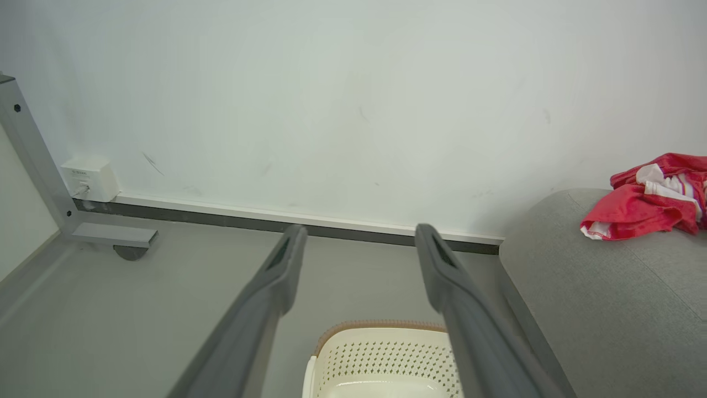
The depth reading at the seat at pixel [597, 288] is 17 inches.
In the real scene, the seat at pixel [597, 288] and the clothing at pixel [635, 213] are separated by 6 inches, point to point.
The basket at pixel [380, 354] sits 19 inches from the camera.
